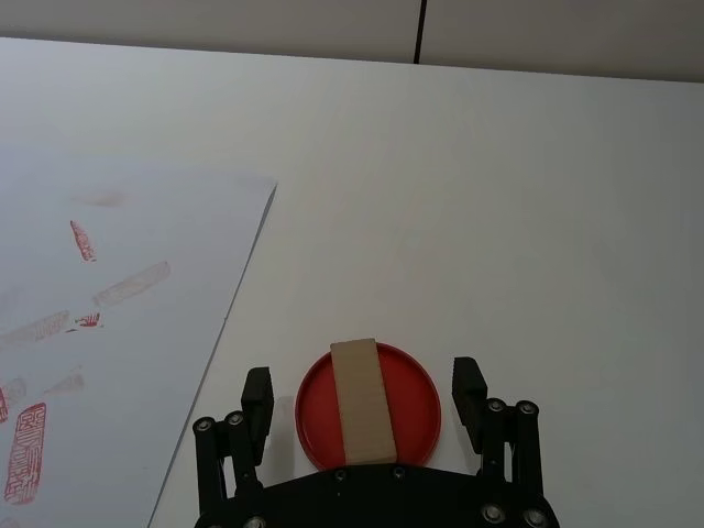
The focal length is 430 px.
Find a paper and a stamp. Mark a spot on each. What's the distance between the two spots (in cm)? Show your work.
Paper: at (125, 253), depth ≈ 24.4 cm
Stamp: at (28, 444), depth ≈ 18.6 cm
Gap in the image plane ≈ 8.6 cm
Depth gap = 24.4 − 18.6 = 5.8 cm
Distance = √(gap in the image plane² + depth gap²) = √(8.6² + 5.8²) = 10.4 cm
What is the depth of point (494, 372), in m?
0.207
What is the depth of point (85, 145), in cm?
29.5
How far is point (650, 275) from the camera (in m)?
0.239
